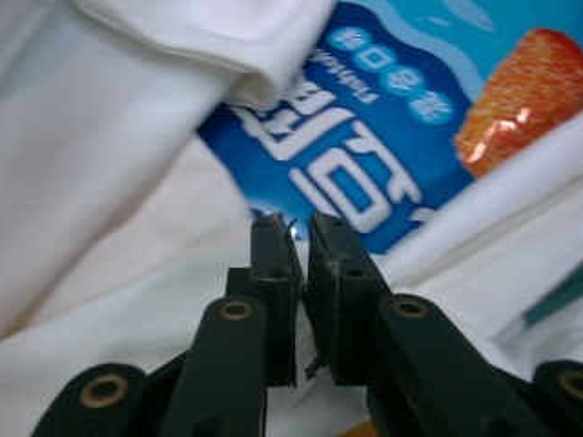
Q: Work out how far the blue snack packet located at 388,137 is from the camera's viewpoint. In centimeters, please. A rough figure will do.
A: 15cm
